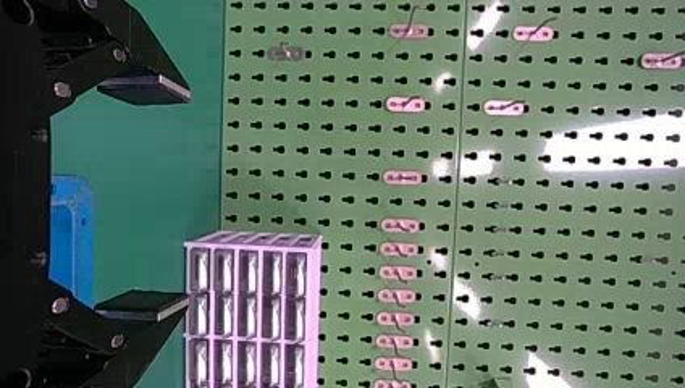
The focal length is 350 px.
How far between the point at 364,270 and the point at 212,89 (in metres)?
0.485

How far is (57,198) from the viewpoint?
215 millimetres

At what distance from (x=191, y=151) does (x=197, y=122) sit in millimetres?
57

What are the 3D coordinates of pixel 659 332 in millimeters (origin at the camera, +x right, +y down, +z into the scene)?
(668, 285, 725)

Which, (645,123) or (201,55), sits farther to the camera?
(645,123)

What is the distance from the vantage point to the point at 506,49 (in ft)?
2.294

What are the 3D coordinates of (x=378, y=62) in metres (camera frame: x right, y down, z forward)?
(0.077, -0.274, 0.711)

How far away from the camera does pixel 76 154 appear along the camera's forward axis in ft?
1.184

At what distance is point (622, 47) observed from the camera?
0.689 meters

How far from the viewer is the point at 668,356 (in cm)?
71.5

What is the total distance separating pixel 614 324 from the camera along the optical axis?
71.7cm

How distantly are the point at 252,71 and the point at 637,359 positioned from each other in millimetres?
997

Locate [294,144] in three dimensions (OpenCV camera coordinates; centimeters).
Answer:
(-9.6, -10.7, 72.6)

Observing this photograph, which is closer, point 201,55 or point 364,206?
point 201,55

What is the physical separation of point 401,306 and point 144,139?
22.36 inches

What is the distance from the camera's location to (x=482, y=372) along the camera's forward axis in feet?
2.406

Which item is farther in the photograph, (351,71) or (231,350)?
(351,71)

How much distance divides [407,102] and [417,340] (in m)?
0.507

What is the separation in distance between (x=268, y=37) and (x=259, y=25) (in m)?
0.033

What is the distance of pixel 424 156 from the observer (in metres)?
0.745

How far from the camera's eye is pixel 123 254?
0.442m
